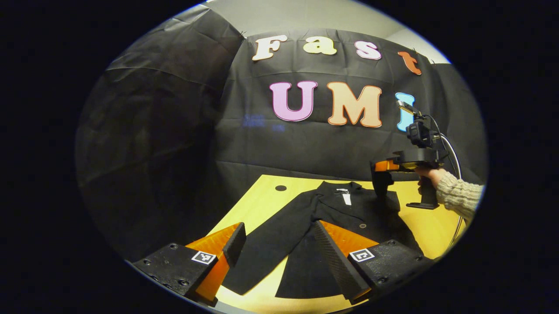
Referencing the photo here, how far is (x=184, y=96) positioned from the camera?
0.498 meters

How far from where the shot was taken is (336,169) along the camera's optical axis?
805 millimetres

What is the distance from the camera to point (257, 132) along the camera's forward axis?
88.3 cm

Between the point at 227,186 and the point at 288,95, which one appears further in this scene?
the point at 227,186

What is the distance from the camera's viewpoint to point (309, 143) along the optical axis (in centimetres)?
81.7

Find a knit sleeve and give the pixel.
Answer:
[459, 194]

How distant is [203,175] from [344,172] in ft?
2.938

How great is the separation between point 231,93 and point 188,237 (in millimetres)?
1118

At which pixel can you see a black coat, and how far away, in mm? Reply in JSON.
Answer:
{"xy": [349, 214], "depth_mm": 352}

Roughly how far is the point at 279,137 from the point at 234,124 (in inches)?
13.02

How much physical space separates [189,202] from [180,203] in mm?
83

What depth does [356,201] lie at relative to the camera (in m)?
0.410

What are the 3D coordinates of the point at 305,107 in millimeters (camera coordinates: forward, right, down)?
(779, 166, -354)

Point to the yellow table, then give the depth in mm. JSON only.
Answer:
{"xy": [262, 196], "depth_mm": 499}

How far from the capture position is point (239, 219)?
36.3 centimetres

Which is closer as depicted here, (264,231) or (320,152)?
(264,231)

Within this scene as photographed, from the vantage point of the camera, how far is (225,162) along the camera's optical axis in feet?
3.046

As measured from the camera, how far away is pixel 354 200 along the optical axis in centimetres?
41.7

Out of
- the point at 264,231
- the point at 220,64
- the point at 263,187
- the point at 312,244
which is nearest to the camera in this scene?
the point at 312,244

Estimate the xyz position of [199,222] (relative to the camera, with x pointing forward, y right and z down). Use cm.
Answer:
(70.4, -51.4, 47.1)
